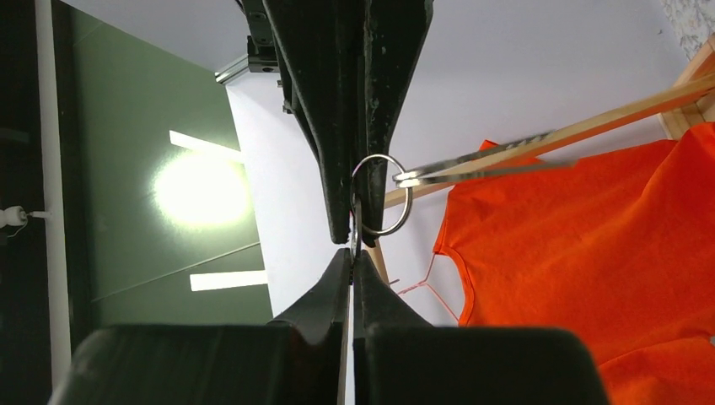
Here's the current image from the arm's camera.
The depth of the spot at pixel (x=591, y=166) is 1.9 feet.
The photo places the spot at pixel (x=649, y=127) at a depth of 2.0 feet.
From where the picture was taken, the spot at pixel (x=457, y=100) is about 2.4 feet away.
